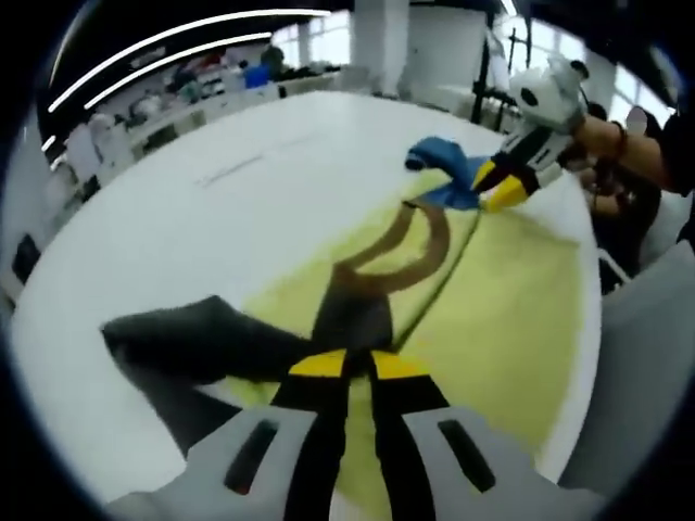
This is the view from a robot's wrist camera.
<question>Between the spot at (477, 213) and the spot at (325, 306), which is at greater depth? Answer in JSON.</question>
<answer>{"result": "spot at (477, 213)"}</answer>
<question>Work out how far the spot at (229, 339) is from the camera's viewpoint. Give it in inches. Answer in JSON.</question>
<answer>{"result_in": 4.8}</answer>
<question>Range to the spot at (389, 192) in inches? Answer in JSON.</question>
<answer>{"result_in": 11.0}</answer>
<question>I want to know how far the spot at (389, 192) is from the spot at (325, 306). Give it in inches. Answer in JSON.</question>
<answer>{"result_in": 6.8}</answer>
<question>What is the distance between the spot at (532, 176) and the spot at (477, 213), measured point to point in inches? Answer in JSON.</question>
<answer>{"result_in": 3.4}</answer>
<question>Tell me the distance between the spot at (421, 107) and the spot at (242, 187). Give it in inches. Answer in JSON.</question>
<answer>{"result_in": 27.7}</answer>
